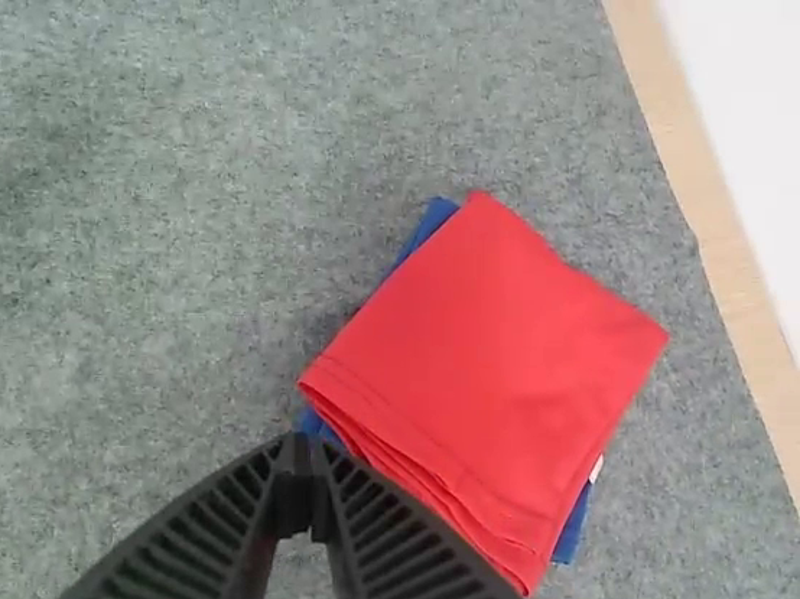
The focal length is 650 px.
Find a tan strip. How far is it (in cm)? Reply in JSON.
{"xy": [657, 78], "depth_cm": 47.9}
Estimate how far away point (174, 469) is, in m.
0.325
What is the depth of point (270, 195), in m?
0.374
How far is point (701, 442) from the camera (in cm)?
40.6
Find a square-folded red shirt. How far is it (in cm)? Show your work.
Location: (480, 381)
Edges: (381, 286), (594, 461)
Apparent span = sqrt((594 - 381)^2 + (461 - 286)^2) = 276 px
Physical span ≈ 14.3 cm
Depth = focal length * physical span / apparent span = 650 * 14.3 / 276 = 33.7 cm
